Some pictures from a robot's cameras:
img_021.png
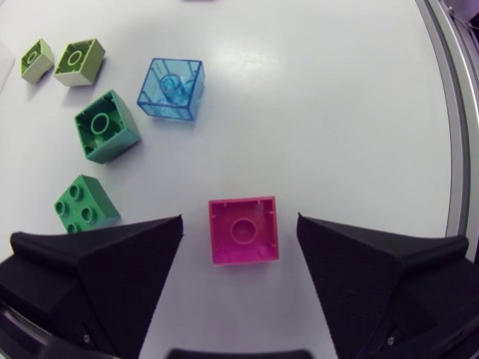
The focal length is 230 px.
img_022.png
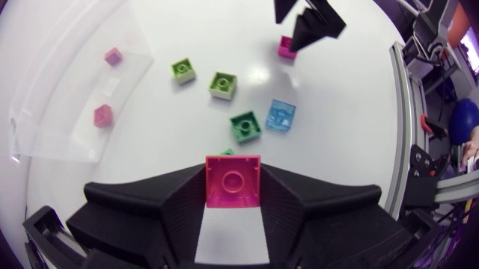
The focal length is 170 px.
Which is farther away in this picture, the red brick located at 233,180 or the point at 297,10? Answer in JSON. {"answer": "point at 297,10"}
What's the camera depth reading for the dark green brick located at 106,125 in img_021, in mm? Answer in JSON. {"answer_mm": 111}
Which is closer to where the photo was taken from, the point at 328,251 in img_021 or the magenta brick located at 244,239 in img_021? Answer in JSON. {"answer": "point at 328,251 in img_021"}
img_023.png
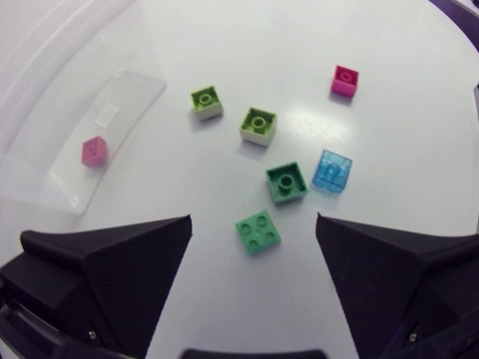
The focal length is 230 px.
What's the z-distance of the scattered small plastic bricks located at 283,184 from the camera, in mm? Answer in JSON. {"answer_mm": 216}
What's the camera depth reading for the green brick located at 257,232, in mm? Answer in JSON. {"answer_mm": 196}
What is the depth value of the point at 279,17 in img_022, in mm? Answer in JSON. {"answer_mm": 243}
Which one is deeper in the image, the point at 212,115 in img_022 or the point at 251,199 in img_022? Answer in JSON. {"answer": "point at 212,115 in img_022"}
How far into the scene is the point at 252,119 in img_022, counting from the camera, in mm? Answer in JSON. {"answer_mm": 215}
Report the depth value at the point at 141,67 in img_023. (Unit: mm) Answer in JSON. {"answer_mm": 235}
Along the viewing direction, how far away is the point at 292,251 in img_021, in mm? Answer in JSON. {"answer_mm": 127}
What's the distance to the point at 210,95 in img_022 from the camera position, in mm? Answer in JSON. {"answer_mm": 248}
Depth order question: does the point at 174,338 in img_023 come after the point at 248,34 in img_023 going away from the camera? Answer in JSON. {"answer": false}
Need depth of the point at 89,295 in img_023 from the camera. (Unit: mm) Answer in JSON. {"answer_mm": 42}
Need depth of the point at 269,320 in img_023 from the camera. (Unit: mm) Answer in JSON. {"answer_mm": 185}
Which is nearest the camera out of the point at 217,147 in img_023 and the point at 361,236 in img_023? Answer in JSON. {"answer": "point at 361,236 in img_023"}
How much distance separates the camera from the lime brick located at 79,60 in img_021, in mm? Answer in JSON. {"answer_mm": 117}
